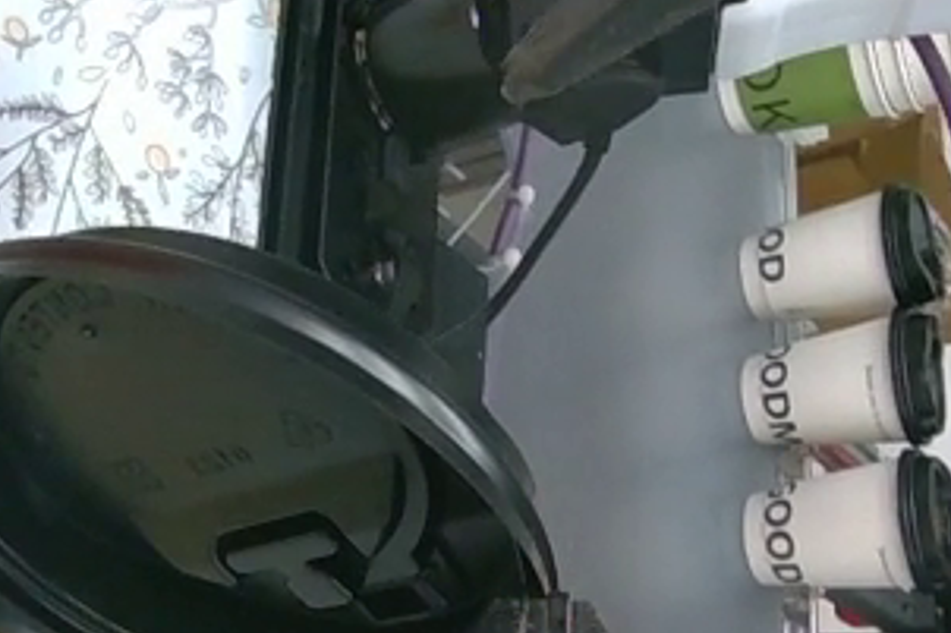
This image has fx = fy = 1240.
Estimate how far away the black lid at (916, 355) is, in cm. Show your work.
Actual size: about 8.3 cm
Endpoints: (914, 309), (922, 441)
Size in the image = sqrt((922 - 914)^2 + (441 - 309)^2) = 132 px
Distance = focal length * actual size / size in the image = 1240 * 8.3 / 132 = 78.0 cm
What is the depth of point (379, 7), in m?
0.463
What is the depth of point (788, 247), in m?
0.839
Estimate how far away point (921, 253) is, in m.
0.798
